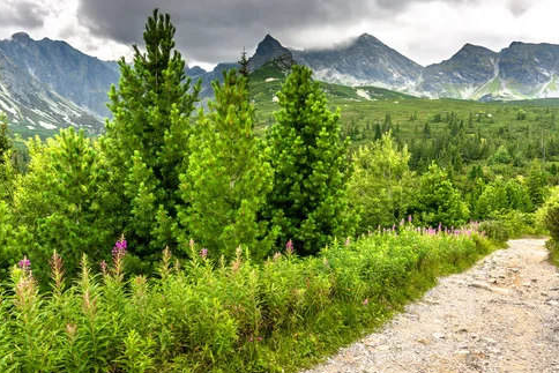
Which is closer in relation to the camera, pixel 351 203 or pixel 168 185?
pixel 168 185

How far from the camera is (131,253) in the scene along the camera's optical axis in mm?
13897

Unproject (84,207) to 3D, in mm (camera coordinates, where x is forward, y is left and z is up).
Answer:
(13338, 7221, -765)

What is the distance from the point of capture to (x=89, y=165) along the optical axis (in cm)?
1344

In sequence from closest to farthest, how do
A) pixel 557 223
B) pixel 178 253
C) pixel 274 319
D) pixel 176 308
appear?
pixel 176 308 < pixel 274 319 < pixel 178 253 < pixel 557 223

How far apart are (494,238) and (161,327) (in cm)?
3013

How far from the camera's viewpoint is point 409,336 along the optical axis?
8226 mm

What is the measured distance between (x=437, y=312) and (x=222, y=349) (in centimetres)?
706

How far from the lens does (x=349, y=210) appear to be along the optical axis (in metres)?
17.4

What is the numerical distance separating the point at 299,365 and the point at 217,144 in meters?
7.15

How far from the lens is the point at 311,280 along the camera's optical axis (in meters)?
8.27

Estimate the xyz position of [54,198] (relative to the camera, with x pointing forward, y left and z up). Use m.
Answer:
(12.88, 8.06, -0.41)

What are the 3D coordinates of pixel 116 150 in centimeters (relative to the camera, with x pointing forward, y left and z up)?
(1451, 660, 145)

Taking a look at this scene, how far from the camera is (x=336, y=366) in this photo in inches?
263

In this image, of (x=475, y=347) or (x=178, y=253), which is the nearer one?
(x=475, y=347)

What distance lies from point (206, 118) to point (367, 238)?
7.45 metres

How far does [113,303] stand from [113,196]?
31.2 ft

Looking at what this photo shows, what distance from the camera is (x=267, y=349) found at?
6.39 m

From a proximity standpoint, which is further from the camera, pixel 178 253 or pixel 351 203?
pixel 351 203

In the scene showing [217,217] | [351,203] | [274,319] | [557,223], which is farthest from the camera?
[351,203]

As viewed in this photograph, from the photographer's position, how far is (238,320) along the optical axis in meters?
6.22

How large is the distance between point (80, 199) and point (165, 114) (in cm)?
484

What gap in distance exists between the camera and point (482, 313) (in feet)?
33.9
